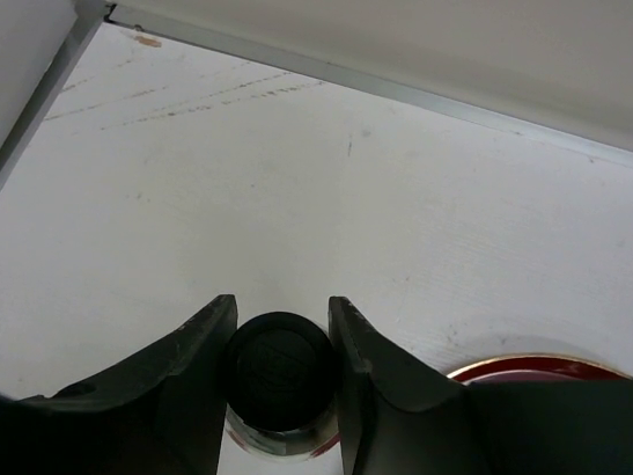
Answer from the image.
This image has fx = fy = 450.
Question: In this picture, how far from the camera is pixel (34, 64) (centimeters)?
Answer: 48.7 cm

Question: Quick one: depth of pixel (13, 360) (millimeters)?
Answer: 349 mm

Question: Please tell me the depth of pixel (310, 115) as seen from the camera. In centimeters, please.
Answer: 44.3 cm

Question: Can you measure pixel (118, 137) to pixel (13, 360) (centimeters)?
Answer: 21.8 cm

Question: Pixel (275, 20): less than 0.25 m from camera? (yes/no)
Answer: No

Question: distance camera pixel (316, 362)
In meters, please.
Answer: 0.119 m

